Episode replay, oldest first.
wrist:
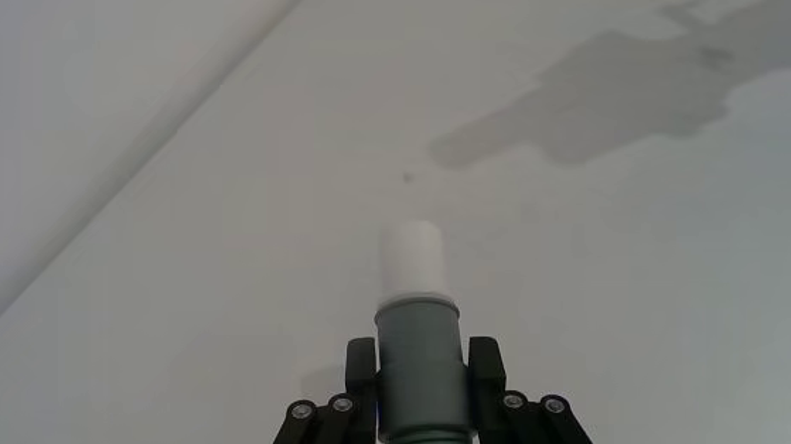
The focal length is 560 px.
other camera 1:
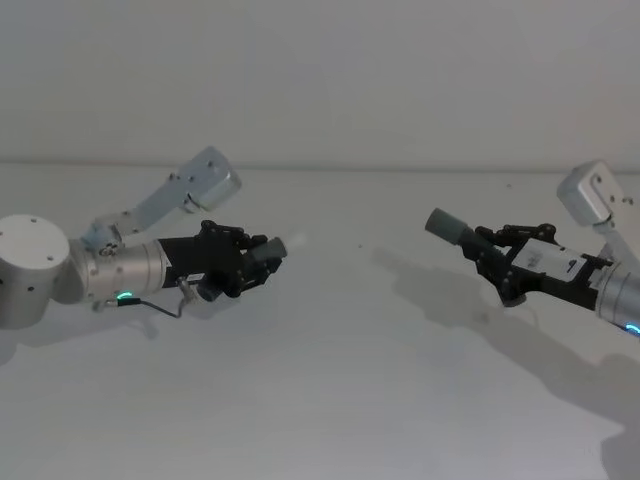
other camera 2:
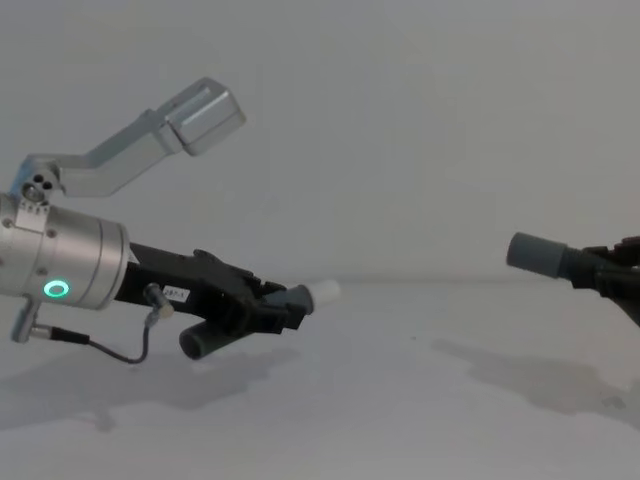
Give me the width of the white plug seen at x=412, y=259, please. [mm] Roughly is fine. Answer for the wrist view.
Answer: approximately 21mm
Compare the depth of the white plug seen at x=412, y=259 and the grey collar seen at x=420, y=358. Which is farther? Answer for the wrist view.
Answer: the white plug
